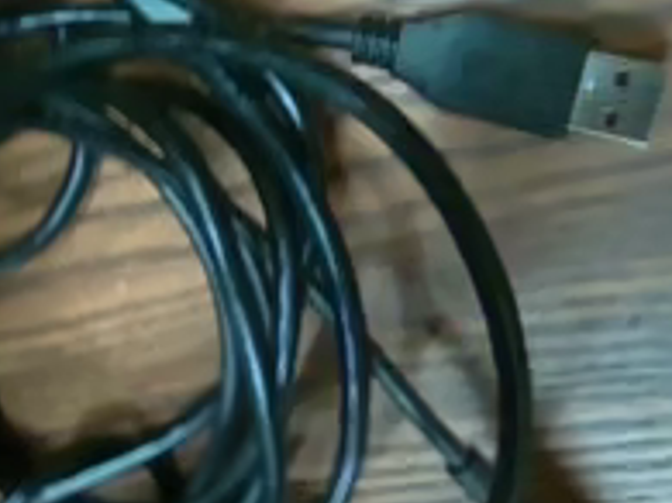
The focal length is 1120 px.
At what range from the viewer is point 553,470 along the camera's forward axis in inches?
7.98

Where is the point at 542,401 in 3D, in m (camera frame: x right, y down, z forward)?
(0.036, 0.027, 0.198)

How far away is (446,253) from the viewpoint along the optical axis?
0.637 feet

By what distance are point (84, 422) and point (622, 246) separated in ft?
0.373

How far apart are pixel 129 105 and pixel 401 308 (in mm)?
59

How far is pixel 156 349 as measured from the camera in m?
0.217

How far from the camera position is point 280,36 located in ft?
0.582

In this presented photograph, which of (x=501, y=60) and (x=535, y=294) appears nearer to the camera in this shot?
(x=501, y=60)

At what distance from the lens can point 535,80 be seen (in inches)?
6.71

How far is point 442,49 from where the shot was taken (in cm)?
17.3

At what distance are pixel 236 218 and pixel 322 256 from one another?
1.5 centimetres

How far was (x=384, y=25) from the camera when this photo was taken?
178mm

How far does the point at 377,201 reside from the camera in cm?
19.4

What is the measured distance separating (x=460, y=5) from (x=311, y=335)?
0.065m

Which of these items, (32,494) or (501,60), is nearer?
(501,60)

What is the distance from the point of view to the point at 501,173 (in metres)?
0.187

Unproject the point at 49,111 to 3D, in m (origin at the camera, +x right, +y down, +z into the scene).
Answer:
(-0.048, -0.023, 0.186)

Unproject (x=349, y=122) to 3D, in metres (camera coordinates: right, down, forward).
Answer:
(0.002, -0.022, 0.191)

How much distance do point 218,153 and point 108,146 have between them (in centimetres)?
1.8
